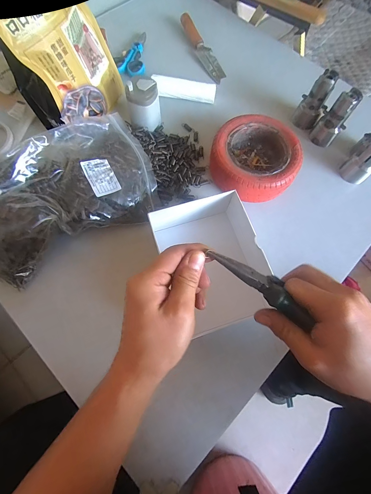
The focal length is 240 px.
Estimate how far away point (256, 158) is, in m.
0.404
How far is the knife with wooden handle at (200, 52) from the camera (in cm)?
55.8
